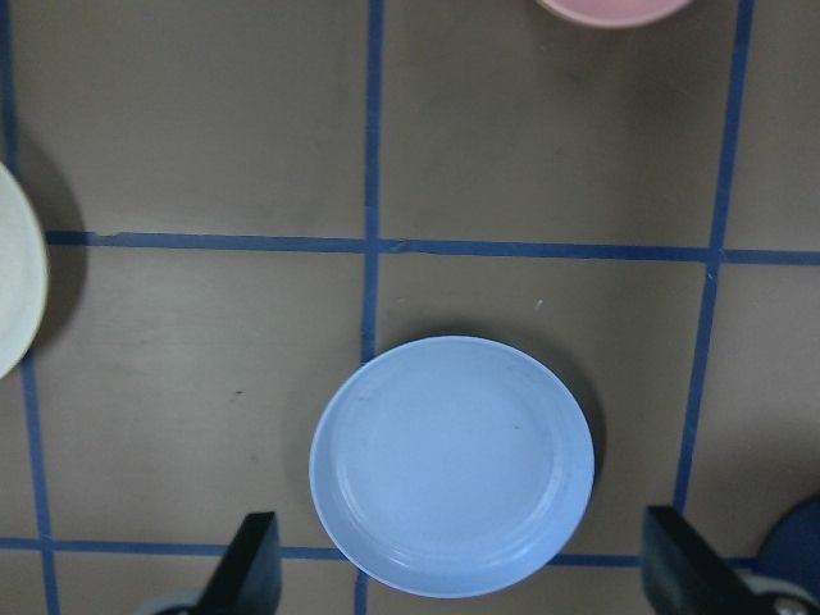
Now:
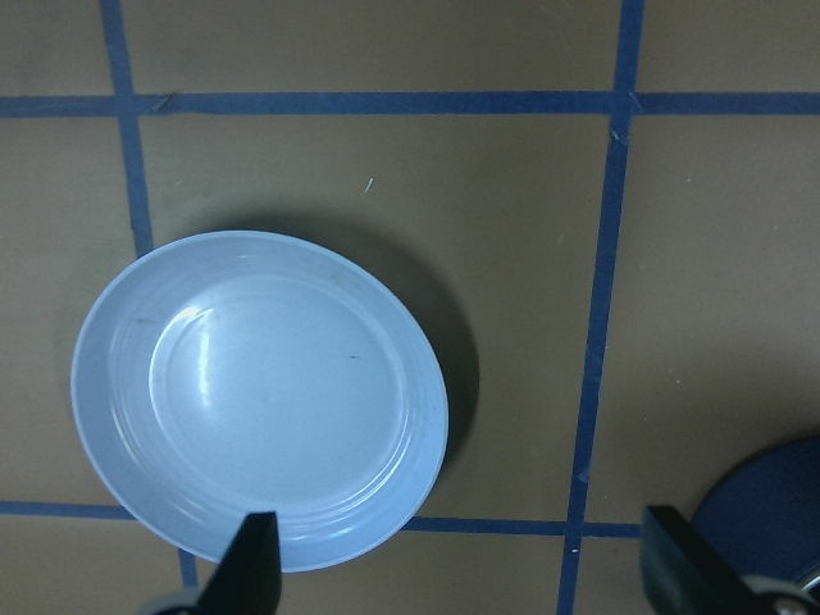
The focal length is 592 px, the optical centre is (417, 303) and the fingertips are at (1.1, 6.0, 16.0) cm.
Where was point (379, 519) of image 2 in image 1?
[527, 556]
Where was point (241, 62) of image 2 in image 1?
[458, 221]
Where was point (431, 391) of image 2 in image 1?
[576, 453]
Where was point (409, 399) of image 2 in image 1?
[557, 459]
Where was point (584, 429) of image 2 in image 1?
[681, 483]
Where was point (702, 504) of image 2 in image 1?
[767, 539]
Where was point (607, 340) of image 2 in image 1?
[700, 415]
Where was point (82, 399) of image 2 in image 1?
[316, 458]
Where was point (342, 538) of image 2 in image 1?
[499, 571]
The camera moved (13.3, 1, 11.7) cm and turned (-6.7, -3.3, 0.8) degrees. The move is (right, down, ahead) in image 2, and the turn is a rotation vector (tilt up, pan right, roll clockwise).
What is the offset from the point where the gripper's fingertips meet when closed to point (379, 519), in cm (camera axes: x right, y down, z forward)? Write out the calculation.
Same point in image 1: (527, 556)
Lens distortion: small
With the camera's turn undone = (527, 556) rotated by (6.7, 3.3, -0.8) degrees = (560, 478)
Parallax in x = 560 - 379 = 181 px
Pixels from centre = 560 - 417 = 143 px
Depth = (focal length * move right - pixels from centre * move ahead) / parallax = (592 * 13.3 - 143 * 11.7) / 181 = (7873.6 - 1673.1) / 181 = 6200.5 / 181 = 34.3 cm
Right of the camera = (x - centre x) * depth / focal length = (379 - 417) * 34.3 / 592 = -2.2 cm
Down from the camera = (y - centre y) * depth / focal length = (519 - 303) * 34.3 / 592 = 12.5 cm
From the fingertips = (right, down, depth) - fingertips = (-2.2, 12.5, 34.3) - (1.1, 6.0, 16.0) = (-3.3, 6.5, 18.3) cm
Between the fingers? no
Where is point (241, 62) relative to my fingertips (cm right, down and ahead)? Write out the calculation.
Same point in image 1: (458, 221)
Lens distortion: small
With the camera's turn undone = (458, 221) rotated by (6.7, 3.3, -0.8) degrees = (492, 147)
Parallax in x = 492 - 241 = 251 px
Pixels from centre = 492 - 417 = 75 px
Depth = (focal length * move right - pixels from centre * move ahead) / parallax = (592 * 13.3 - 75 * 11.7) / 251 = (7873.6 - 877.5) / 251 = 6996.1 / 251 = 27.9 cm
Right of the camera = (x - centre x) * depth / focal length = (241 - 417) * 27.9 / 592 = -8.3 cm
Down from the camera = (y - centre y) * depth / focal length = (62 - 303) * 27.9 / 592 = -11.4 cm
From the fingertips = (right, down, depth) - fingertips = (-8.3, -11.4, 27.9) - (1.1, 6.0, 16.0) = (-9.4, -17.4, 11.9) cm
Between the fingers? no
